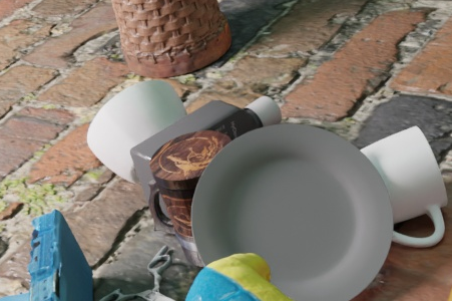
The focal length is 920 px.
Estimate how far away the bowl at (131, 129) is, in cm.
100.7
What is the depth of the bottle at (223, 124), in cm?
98.2
